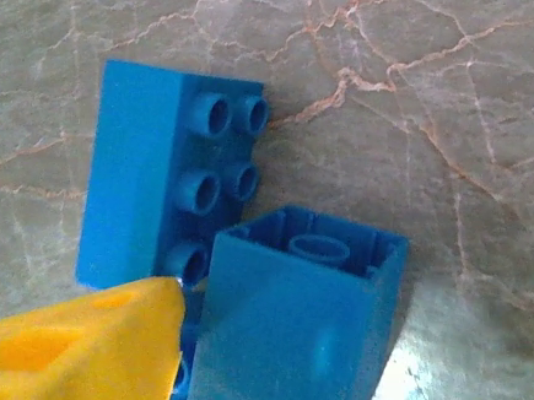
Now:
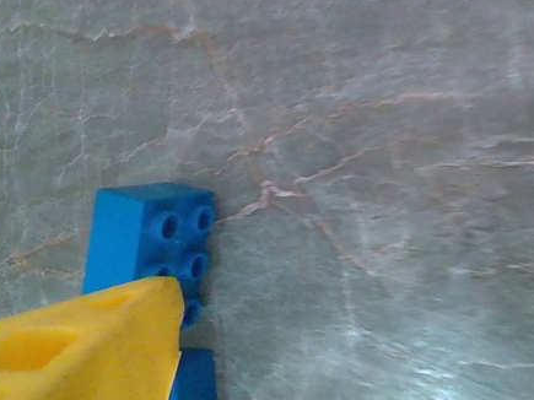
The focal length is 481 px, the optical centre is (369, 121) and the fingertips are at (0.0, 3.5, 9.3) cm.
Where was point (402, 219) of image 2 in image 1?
out of view
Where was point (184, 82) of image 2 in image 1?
out of view
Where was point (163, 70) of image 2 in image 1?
out of view
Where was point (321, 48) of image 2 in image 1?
out of view
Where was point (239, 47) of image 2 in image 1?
out of view
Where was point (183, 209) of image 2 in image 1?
[235, 94]
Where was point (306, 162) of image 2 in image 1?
[406, 43]
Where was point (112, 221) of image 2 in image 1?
[132, 109]
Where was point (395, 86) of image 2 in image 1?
out of view
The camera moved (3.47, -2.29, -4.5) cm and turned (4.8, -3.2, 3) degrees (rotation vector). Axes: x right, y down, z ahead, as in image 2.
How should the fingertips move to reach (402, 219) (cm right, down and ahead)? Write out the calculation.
Same point in image 1: out of view, so can't triangulate
Estimated depth ≈ 14.5 cm
Right of the camera = (x - centre x) · depth / focal length = (402 - 369) · 14.5 / 481 = 1.0 cm
Down from the camera = (y - centre y) · depth / focal length = (219 - 121) · 14.5 / 481 = 3.0 cm
From the fingertips = (right, down, depth) - fingertips = (1.0, 3.0, 14.5) - (0.0, 3.5, 9.3) = (1.0, -0.5, 5.2) cm
Between the fingers? no
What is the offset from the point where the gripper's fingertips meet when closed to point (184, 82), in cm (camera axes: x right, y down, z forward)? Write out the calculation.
Same point in image 1: out of view, so can't triangulate
Estimated depth ≈ 17.5 cm
Right of the camera = (x - centre x) · depth / focal length = (184 - 369) · 17.5 / 481 = -6.7 cm
Down from the camera = (y - centre y) · depth / focal length = (82 - 121) · 17.5 / 481 = -1.4 cm
From the fingertips = (right, down, depth) - fingertips = (-6.7, -1.4, 17.5) - (0.0, 3.5, 9.3) = (-6.7, -4.9, 8.2) cm
Between the fingers? no
